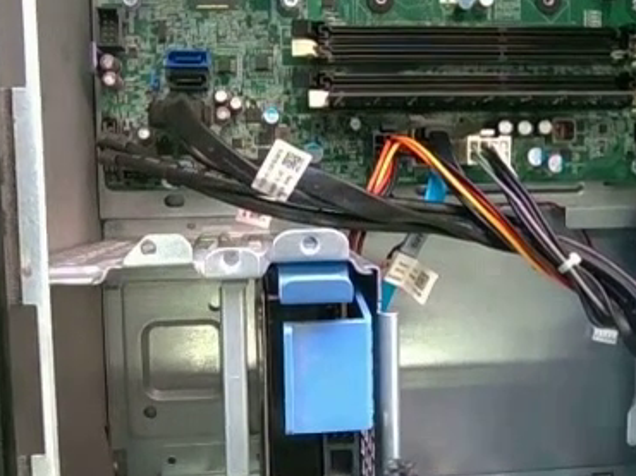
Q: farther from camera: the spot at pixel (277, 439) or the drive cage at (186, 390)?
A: the drive cage at (186, 390)
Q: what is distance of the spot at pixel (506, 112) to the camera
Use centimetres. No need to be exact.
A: 29 cm
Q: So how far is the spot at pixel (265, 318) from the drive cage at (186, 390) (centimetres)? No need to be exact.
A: 17 cm
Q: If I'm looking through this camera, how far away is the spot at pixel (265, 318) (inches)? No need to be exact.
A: 6 in
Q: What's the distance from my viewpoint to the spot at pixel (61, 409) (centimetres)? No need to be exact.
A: 22 cm
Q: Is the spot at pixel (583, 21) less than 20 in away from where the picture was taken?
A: yes
